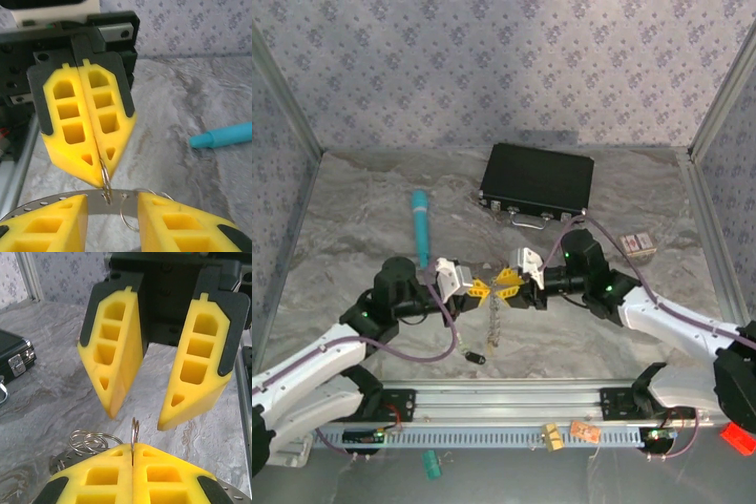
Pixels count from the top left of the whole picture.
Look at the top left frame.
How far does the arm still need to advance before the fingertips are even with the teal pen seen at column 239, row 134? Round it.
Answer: 0.25 metres
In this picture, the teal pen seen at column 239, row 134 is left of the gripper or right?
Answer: right
